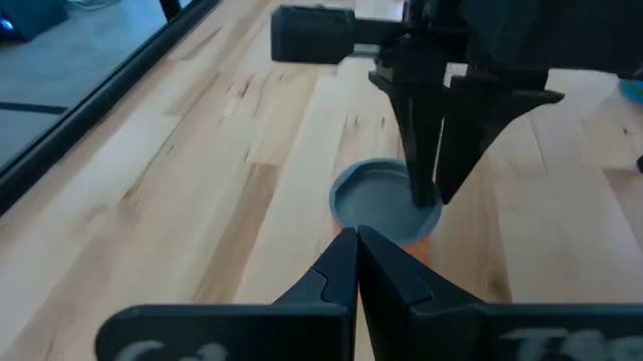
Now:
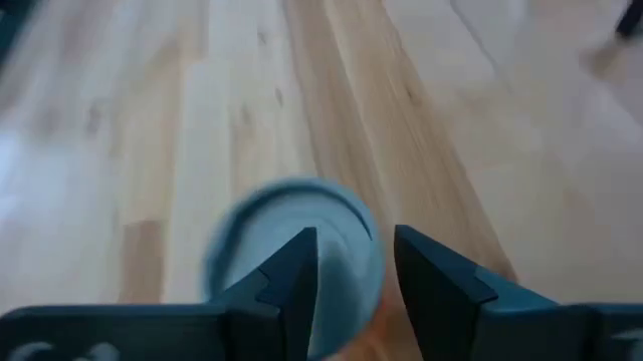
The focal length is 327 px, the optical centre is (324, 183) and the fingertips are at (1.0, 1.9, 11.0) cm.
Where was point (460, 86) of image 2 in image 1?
[514, 159]
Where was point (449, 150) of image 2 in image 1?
[491, 194]
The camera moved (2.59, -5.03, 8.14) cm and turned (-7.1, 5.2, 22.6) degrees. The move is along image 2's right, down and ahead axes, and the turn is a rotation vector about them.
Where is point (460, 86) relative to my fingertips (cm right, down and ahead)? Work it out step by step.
In image 1: (514, 159)
Lens distortion: small
Without the rotation = (514, 159) rotated by (7.1, -5.2, -22.6) degrees = (451, 56)
Disparity in y = 56 − 86 = -30 px
Pixels from centre = 56 − 183 = -127 px
Depth = (focal length × move down − pixels from centre × move ahead) / disparity = (327 × (-5.03) − (-127) × 8.14) / (-30) = (-1644.81 − (-1033.78)) / (-30) = -611.03 / (-30) = 20.4 cm
Right of the camera = (x − centre x) × depth / focal length = (460 − 324) × 20.4 / 327 = 8.5 cm
Down from the camera = (y − centre y) × depth / focal length = (86 − 183) × 20.4 / 327 = -6.1 cm
From the fingertips = (right, down, depth) − fingertips = (8.5, -6.1, 20.4) − (1.0, 1.9, 11.0) = (7.5, -8.0, 9.4) cm
If I closed now, would that point be between the fingertips? no
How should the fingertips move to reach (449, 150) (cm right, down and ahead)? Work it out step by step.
In image 1: (491, 194)
Lens distortion: small
Without the rotation = (491, 194) rotated by (7.1, -5.2, -22.6) degrees = (442, 97)
Disparity in y = 97 − 150 = -53 px
Pixels from centre = 97 − 183 = -86 px
Depth = (focal length × move down − pixels from centre × move ahead) / disparity = (327 × (-5.03) − (-86) × 8.14) / (-53) = (-1644.81 − (-700.04)) / (-53) = -944.77 / (-53) = 17.8 cm
Right of the camera = (x − centre x) × depth / focal length = (449 − 324) × 17.8 / 327 = 6.8 cm
Down from the camera = (y − centre y) × depth / focal length = (150 − 183) × 17.8 / 327 = -1.8 cm
From the fingertips = (right, down, depth) − fingertips = (6.8, -1.8, 17.8) − (1.0, 1.9, 11.0) = (5.8, -3.7, 6.8) cm
If I closed now, would that point be between the fingertips? no
